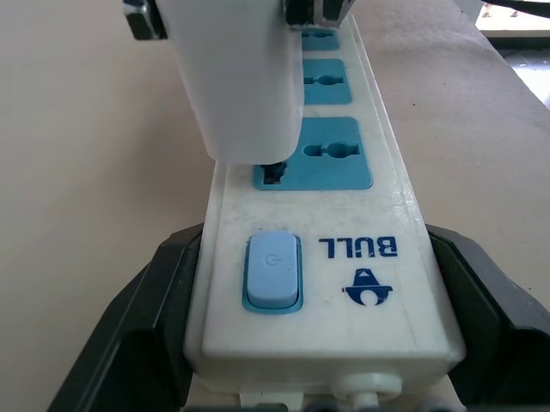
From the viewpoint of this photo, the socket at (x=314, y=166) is 97 millimetres away.
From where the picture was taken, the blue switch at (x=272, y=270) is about 72 millimetres away.
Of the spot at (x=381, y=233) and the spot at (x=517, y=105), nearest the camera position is the spot at (x=381, y=233).
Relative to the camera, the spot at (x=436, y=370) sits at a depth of 68 millimetres.
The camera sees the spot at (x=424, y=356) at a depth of 63 millimetres.
